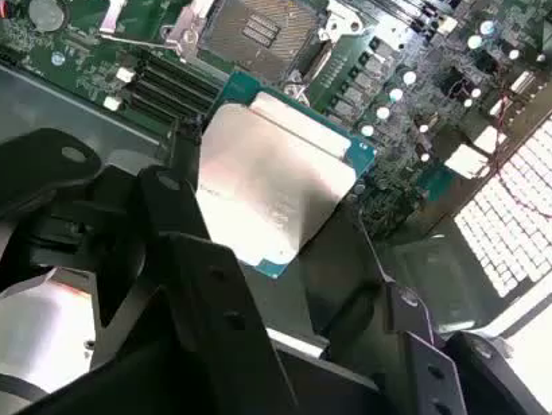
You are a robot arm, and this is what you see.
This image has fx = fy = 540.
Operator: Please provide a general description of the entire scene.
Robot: Black gripper parts fill the lower portion of the image, and a silver-topped processor on a teal substrate appears near their tips. Behind them is a green circuit board populated with a socket, slots and many small components. A bright perforated metal panel is visible at the right edge.
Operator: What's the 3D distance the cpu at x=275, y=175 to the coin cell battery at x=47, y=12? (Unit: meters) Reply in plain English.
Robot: The 3D distance between the cpu at x=275, y=175 and the coin cell battery at x=47, y=12 comes to 0.216m.
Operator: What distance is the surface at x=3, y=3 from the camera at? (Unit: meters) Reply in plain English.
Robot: Along the camera's viewing axis, the surface at x=3, y=3 is 0.281m out.
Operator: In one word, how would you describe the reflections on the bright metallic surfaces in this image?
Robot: Glaring
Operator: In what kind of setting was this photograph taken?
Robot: The photograph shows the interior of an open computer or server chassis.
